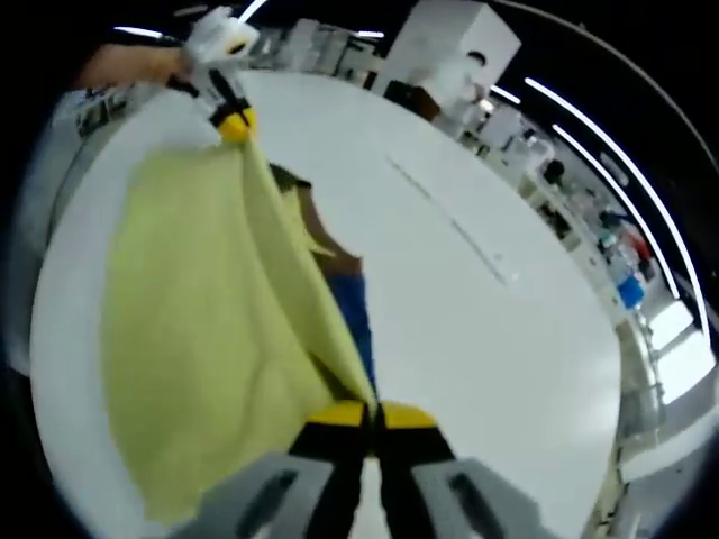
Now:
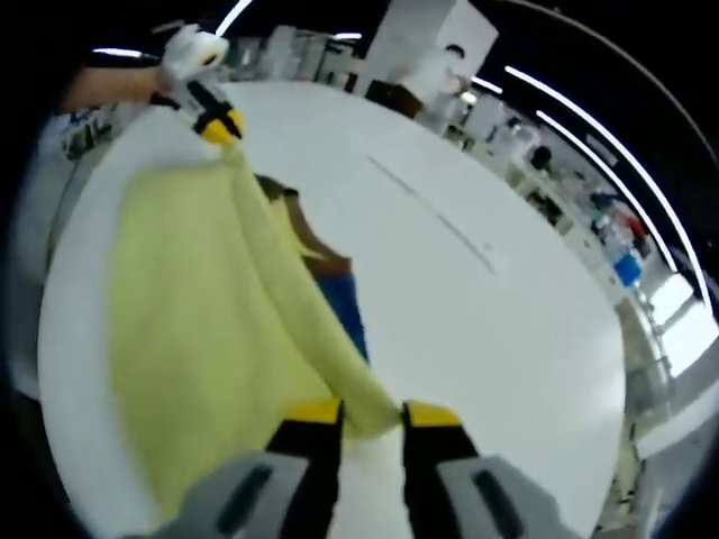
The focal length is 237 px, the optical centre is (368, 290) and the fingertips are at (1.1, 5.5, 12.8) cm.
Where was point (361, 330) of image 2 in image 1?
[368, 333]
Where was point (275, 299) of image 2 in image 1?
[281, 294]
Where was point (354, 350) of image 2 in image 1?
[359, 352]
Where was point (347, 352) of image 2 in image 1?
[352, 353]
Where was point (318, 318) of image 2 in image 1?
[325, 316]
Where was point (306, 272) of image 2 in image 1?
[315, 268]
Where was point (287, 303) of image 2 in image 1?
[293, 299]
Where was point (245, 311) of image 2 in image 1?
[245, 306]
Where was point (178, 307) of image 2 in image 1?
[175, 296]
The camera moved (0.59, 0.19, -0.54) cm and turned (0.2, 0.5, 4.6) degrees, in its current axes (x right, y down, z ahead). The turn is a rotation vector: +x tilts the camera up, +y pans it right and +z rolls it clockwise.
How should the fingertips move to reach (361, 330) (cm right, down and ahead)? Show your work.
Same point in image 1: (368, 333)
Lens distortion: small
Without the rotation = (368, 333) rotated by (-0.2, -0.5, -4.6) degrees = (369, 334)
Shift in x = 369 - 361 = 8 px, too small to triangulate
Depth by eye ≈ 17.2 cm
Right of the camera = (x - centre x) · depth / focal length = (361 - 368) · 17.2 / 237 = -0.5 cm
Down from the camera = (y - centre y) · depth / focal length = (330 - 290) · 17.2 / 237 = 2.9 cm
From the fingertips = (right, down, depth) - fingertips = (-0.5, 2.9, 17.2) - (1.1, 5.5, 12.8) = (-1.6, -2.6, 4.4) cm
Between the fingers? no
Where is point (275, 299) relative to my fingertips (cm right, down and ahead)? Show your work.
Same point in image 1: (281, 294)
Lens distortion: small
Without the rotation = (281, 294) rotated by (-0.2, -0.5, -4.6) degrees = (279, 302)
Shift in x = 279 - 275 = 4 px, too small to triangulate
Depth by eye ≈ 16.2 cm
Right of the camera ≈ -6.7 cm
Down from the camera ≈ 0.6 cm
From the fingertips = (right, down, depth) - fingertips = (-6.7, 0.6, 16.2) - (1.1, 5.5, 12.8) = (-7.8, -4.9, 3.4) cm
Between the fingers? no
